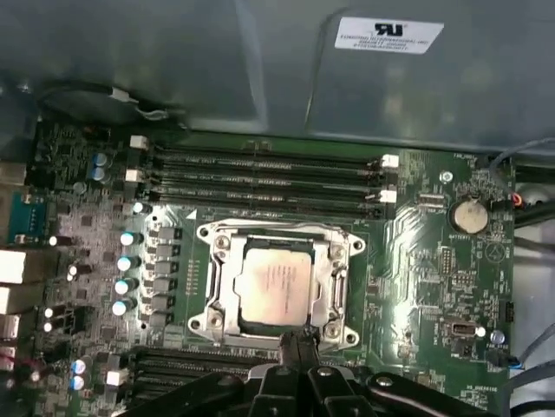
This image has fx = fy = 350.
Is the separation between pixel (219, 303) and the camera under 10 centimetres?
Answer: No
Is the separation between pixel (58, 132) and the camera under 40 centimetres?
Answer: Yes
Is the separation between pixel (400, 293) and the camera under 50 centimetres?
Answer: Yes
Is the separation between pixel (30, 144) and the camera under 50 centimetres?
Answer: Yes
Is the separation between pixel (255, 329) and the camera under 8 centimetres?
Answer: No
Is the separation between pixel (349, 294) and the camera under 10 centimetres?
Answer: No
